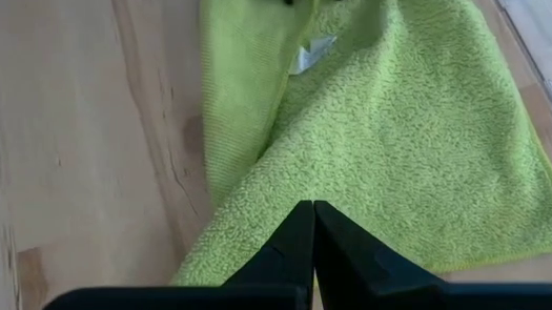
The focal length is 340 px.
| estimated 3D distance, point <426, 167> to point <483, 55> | 3.2 inches |
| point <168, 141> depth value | 8.3 inches |
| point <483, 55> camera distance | 8.2 inches |
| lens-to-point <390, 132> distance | 7.8 inches |
